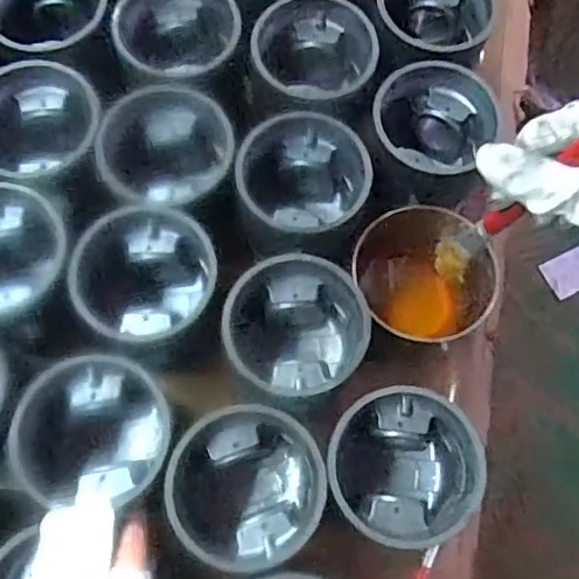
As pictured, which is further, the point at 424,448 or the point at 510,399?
the point at 510,399

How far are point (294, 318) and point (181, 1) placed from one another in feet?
0.85

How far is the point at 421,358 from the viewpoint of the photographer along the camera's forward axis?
50.0 centimetres

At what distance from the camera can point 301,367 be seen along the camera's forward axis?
41.6 centimetres

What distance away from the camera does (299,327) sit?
1.542 feet

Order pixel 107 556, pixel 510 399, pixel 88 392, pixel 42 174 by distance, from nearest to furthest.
pixel 107 556 < pixel 88 392 < pixel 42 174 < pixel 510 399

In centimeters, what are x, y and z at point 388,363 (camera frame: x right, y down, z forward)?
(7.7, 5.8, 50.6)

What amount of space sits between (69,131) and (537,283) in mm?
1258

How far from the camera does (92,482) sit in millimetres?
387

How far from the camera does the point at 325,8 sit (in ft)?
1.64

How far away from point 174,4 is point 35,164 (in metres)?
0.17

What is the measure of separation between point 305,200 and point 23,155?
21.2 centimetres

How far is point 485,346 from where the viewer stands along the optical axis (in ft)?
1.68

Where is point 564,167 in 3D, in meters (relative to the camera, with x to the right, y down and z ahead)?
(0.143, -0.064, 0.336)

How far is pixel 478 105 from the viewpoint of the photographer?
1.557 ft

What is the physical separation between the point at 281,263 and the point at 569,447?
114.0cm

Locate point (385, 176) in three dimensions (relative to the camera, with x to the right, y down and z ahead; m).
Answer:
(0.077, -0.090, 0.516)

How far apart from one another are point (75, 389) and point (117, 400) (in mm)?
28

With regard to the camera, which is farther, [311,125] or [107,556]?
[311,125]

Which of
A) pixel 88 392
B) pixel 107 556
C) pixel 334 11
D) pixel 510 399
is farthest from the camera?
pixel 510 399

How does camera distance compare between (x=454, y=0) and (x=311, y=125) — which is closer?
(x=311, y=125)

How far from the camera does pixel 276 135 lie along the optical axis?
0.46 meters

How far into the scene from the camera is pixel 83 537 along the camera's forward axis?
1.139 feet
